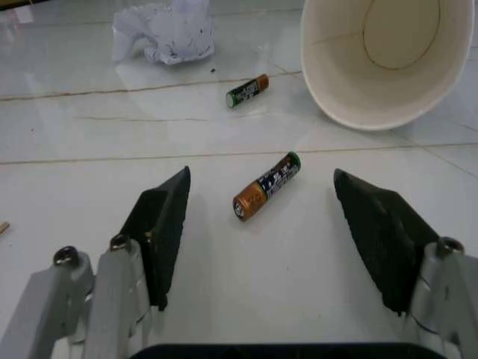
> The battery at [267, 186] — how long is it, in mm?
46 millimetres
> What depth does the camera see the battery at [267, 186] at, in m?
0.127 metres
